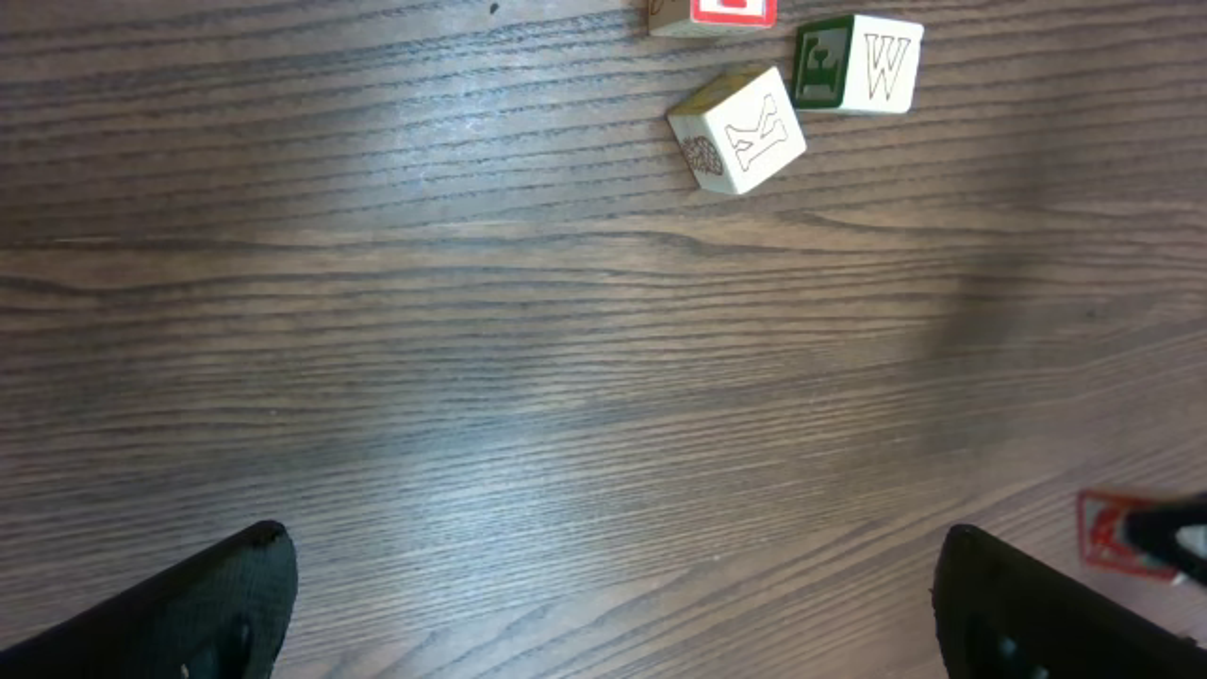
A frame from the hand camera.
Jaw opening for the small cube @ <736, 125>?
Answer:
0.037m or so.
